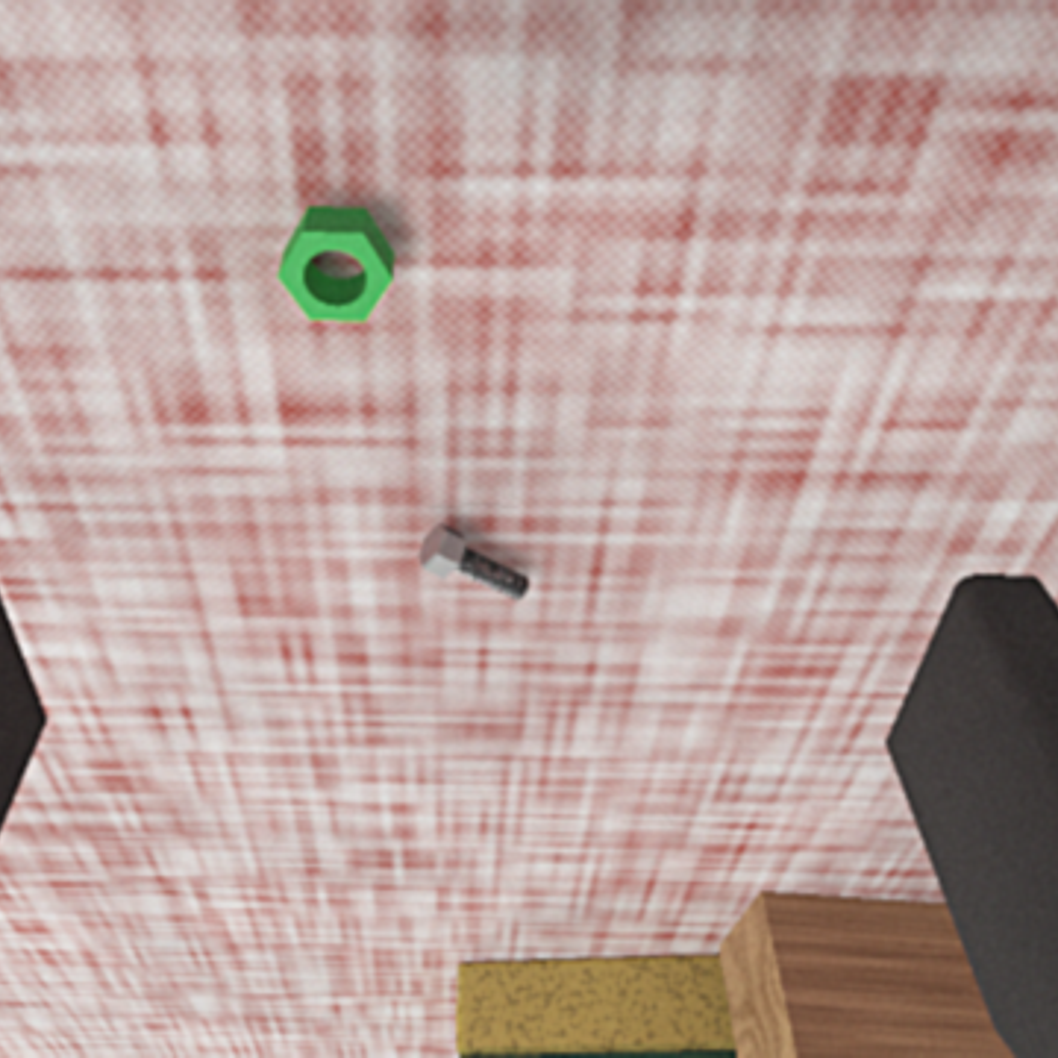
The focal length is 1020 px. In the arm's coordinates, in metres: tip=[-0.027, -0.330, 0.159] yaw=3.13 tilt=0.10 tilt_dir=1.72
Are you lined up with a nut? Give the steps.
Nut: at (333, 289)
Spot straight below the gripper: (461, 181)
Gap right in the image ~ -0.021 m
Gap up in the image ~ -0.017 m
Image right, in the arm's axes = (cos(yaw), sin(yaw)) = (cos(3.13), sin(3.13)) = (-1.000, 0.012)
Image up, in the arm's axes = (-sin(yaw), cos(yaw)) = (-0.012, -1.000)
Move = gap right * image right + gap up * image up = -0.021 * (-1.000, 0.012) + (-0.017) * (-0.012, -1.000) = (0.021, 0.017) m
New position = tip + move = (-0.027, -0.330) + (0.021, 0.017) = (-0.006, -0.313) m
Length of the move = sqrt(0.021**2 + 0.017**2) = 0.027 m
Lined up (within 0.02 m)? 0.027 >= 0.02, so no
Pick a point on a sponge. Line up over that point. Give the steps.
Sponge: at (595, 1009)
Spot straight below the gripper: (461, 181)
Gap right in the image ~ 0.051 m
Gap up in the image ~ -0.302 m
Image right, in the arm's axes = (cos(yaw), sin(yaw)) = (cos(3.13), sin(3.13)) = (-1.000, 0.012)
Image up, in the arm's axes = (-sin(yaw), cos(yaw)) = (-0.012, -1.000)
Move = gap right * image right + gap up * image up = 0.051 * (-1.000, 0.012) + (-0.302) * (-0.012, -1.000) = (-0.047, 0.303) m
New position = tip + move = (-0.027, -0.330) + (-0.047, 0.303) = (-0.074, -0.027) m
Length of the move = sqrt((-0.047)**2 + 0.303**2) = 0.307 m
Lined up to begin with (within 0.02 m)? 0.307 >= 0.02, so no
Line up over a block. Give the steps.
Block: at (853, 980)
Spot straight below the gripper: (461, 181)
Gap right in the image ~ 0.124 m
Gap up in the image ~ -0.250 m
Image right, in the arm's axes = (cos(yaw), sin(yaw)) = (cos(3.13), sin(3.13)) = (-1.000, 0.012)
Image up, in the arm's axes = (-sin(yaw), cos(yaw)) = (-0.012, -1.000)
Move = gap right * image right + gap up * image up = 0.124 * (-1.000, 0.012) + (-0.250) * (-0.012, -1.000) = (-0.121, 0.251) m
New position = tip + move = (-0.027, -0.330) + (-0.121, 0.251) = (-0.148, -0.079) m
Length of the move = sqrt((-0.121)**2 + 0.251**2) = 0.279 m
Lined up to begin with (within 0.02 m)? 0.279 >= 0.02, so no
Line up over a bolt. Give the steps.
Bolt: at (454, 553)
Spot straight below the gripper: (461, 181)
Gap right in the image ~ 0.000 m
Gap up in the image ~ -0.077 m
Image right, in the arm's axes = (cos(yaw), sin(yaw)) = (cos(3.13), sin(3.13)) = (-1.000, 0.012)
Image up, in the arm's axes = (-sin(yaw), cos(yaw)) = (-0.012, -1.000)
Move = gap right * image right + gap up * image up = 0.000 * (-1.000, 0.012) + (-0.077) * (-0.012, -1.000) = (0.001, 0.077) m
New position = tip + move = (-0.027, -0.330) + (0.001, 0.077) = (-0.026, -0.253) m
Length of the move = sqrt(0.001**2 + 0.077**2) = 0.077 m
Lined up to begin with (within 0.02 m)? 0.077 >= 0.02, so no
